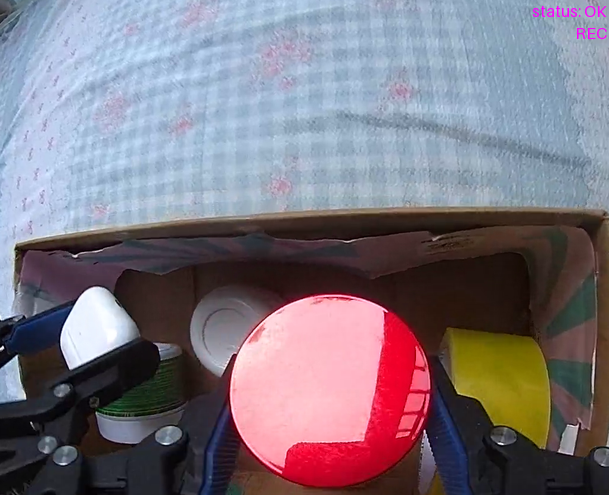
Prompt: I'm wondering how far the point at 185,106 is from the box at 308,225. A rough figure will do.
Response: 195 mm

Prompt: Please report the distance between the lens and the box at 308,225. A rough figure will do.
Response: 129 mm

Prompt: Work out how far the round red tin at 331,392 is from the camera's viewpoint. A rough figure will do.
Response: 76 mm

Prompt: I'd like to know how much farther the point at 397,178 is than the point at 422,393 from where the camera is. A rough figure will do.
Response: 138 mm

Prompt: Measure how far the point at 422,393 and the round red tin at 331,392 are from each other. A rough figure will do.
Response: 21 mm

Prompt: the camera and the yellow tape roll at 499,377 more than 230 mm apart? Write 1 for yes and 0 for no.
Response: 0

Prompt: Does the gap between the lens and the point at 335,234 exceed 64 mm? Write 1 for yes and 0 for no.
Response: 1

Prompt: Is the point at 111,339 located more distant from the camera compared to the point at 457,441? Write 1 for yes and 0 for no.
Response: 1

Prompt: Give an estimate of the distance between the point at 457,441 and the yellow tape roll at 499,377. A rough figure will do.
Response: 69 mm

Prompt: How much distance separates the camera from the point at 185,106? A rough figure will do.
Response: 263 mm

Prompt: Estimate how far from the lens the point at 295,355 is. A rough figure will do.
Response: 83 mm

